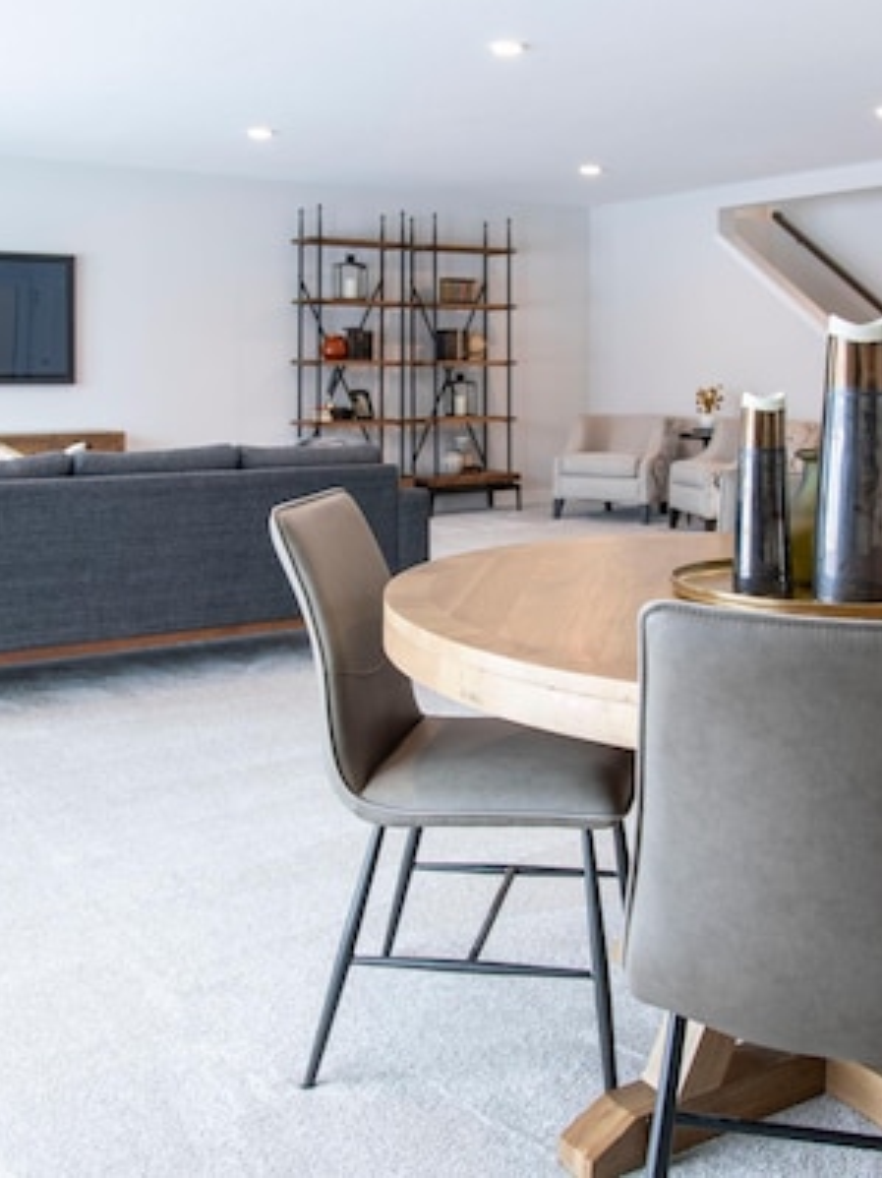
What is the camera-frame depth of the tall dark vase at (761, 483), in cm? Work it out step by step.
Edge pixels: (757, 395), (761, 598)
True span parallel to the image plane ~ 25.9 cm
Apparent span = sqrt((761 - 757)**2 + (598 - 395)**2) = 203 px
Focal length ~ 1430 px
Distance = focal length * true span / apparent span = 1430 * 25.9 / 203 = 182.4 cm
